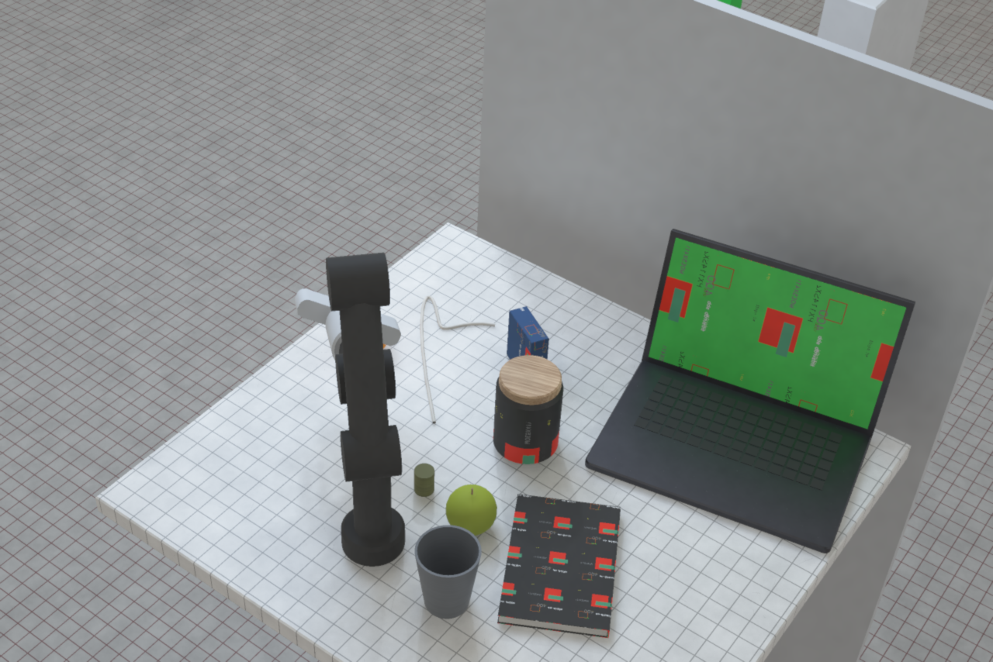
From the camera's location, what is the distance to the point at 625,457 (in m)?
1.89

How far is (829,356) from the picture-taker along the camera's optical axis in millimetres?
1913

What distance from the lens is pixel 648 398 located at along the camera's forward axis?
6.465 feet

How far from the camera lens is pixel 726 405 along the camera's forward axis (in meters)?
1.97

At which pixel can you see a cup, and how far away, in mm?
(447, 559), 1707 mm

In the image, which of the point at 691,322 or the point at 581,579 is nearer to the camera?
the point at 581,579

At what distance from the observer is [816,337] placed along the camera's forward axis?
1910mm

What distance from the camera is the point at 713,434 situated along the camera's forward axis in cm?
192.3

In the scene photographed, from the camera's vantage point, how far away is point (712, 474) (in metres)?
1.87

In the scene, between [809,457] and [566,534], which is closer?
[566,534]

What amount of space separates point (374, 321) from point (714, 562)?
0.54m

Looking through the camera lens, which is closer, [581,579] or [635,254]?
[581,579]

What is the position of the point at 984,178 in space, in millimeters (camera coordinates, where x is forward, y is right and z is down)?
(1767, 609, -190)

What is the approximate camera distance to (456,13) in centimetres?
460.3

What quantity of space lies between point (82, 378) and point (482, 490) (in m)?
1.77

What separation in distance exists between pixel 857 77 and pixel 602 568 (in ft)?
2.29

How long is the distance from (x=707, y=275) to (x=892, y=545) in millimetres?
586

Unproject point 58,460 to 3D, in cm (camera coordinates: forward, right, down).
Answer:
(308.2, -95.4, 28.3)
